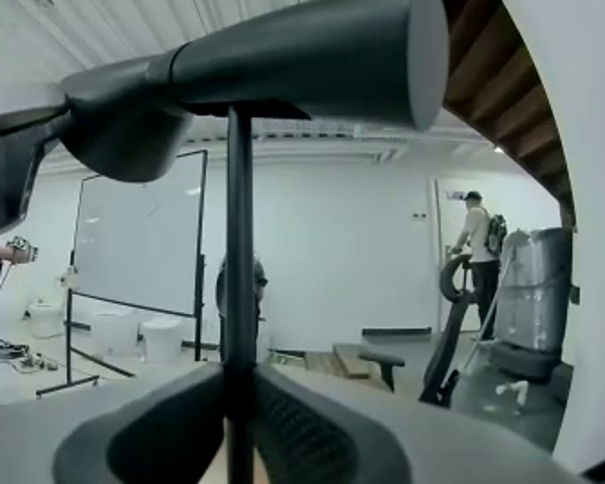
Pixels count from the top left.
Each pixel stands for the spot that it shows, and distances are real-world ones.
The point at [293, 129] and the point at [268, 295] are 2.21 meters apart.
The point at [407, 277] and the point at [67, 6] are 4.55 meters apart.
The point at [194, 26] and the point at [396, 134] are 2.49 meters apart.
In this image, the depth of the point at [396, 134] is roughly 3.17 meters.
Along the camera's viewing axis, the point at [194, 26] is 1.70 meters out.
